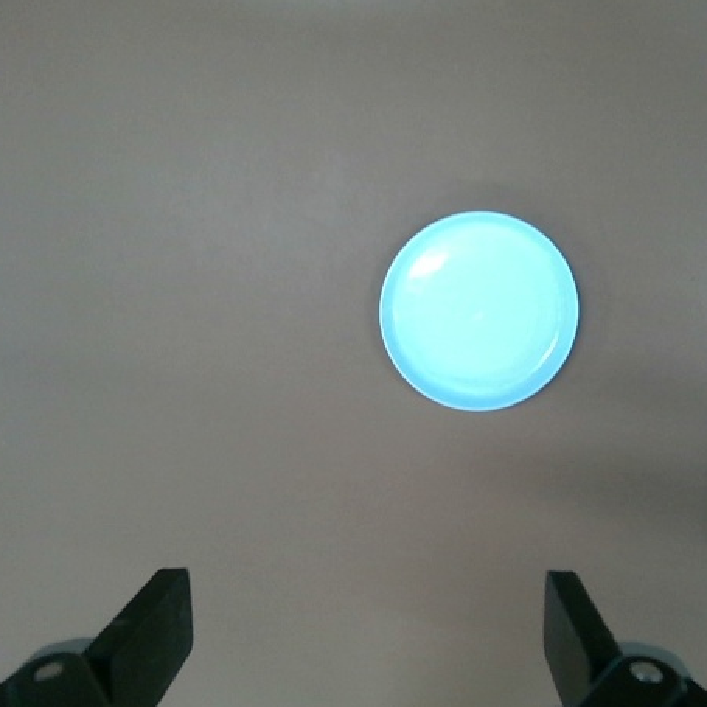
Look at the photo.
Operator: 320 mm wide hole, the blue plate pass or not
[1] Yes [2] No
Robot: [1]
